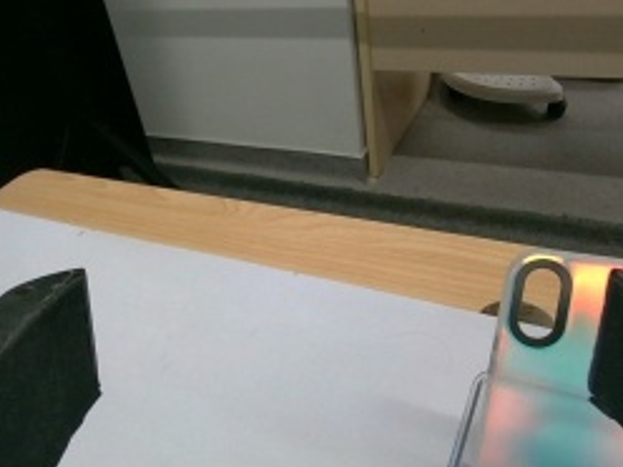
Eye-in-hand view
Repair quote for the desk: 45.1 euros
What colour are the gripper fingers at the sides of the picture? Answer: Black
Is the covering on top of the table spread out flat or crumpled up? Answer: It is spread out flat.
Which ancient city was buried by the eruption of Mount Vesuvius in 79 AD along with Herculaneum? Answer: Pompeii was buried by that eruption.
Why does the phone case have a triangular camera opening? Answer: It isn't triangular; it's an elongated oval.
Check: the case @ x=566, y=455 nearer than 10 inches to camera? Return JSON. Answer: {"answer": true}
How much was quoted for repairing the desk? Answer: 45.1 euros
